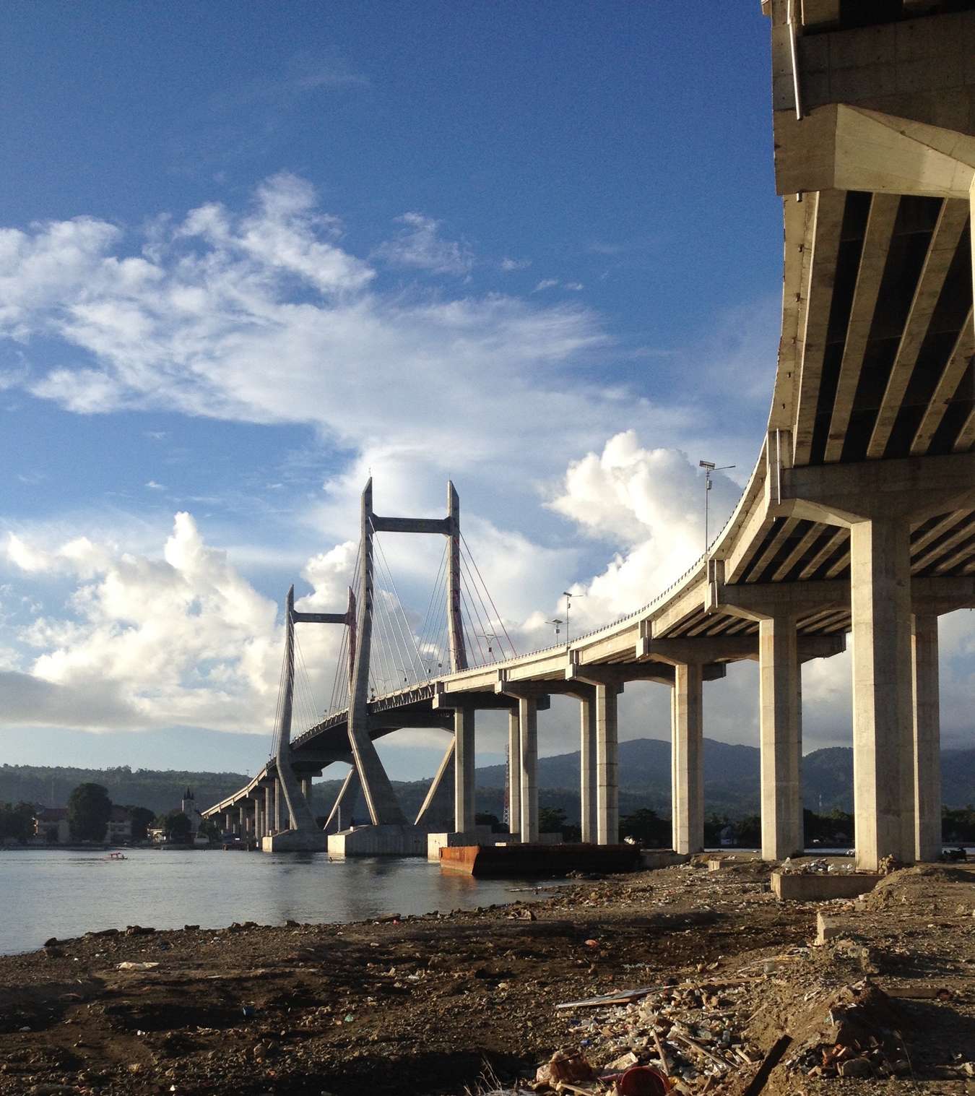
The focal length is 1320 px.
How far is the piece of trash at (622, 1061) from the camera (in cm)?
1231.2
